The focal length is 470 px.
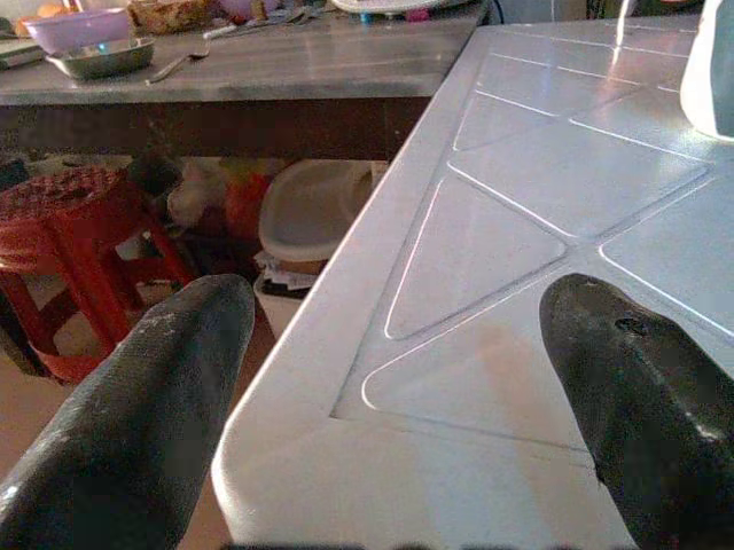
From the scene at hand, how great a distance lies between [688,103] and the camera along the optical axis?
9.93 inches

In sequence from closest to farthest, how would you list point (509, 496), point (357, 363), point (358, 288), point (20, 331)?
point (509, 496) → point (357, 363) → point (358, 288) → point (20, 331)

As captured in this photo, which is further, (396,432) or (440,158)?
(440,158)

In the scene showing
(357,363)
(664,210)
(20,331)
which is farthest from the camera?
(20,331)

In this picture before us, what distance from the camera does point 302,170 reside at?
1.048 m

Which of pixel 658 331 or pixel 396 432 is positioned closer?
pixel 658 331

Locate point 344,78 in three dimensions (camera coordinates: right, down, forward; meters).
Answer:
(-0.026, -0.185, 0.442)

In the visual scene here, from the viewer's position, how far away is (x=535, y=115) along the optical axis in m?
0.308

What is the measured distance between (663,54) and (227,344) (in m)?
0.489

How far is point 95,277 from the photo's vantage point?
0.857m

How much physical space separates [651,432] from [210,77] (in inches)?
21.61

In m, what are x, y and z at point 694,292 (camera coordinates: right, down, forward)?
(0.105, 0.007, 0.149)

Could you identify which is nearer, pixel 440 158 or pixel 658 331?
pixel 658 331

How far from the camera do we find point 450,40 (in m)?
0.542

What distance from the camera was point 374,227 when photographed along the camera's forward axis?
202 millimetres

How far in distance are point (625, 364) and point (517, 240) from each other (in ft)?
0.386

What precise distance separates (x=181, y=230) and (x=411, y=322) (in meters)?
1.057

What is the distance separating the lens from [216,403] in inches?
3.18

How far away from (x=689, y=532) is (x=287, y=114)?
1.588ft

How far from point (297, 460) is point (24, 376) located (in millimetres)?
1219

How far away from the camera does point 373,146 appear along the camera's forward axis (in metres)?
0.484

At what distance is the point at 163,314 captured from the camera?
7.5 cm

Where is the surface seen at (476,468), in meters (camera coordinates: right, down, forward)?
(0.024, 0.045, 0.106)
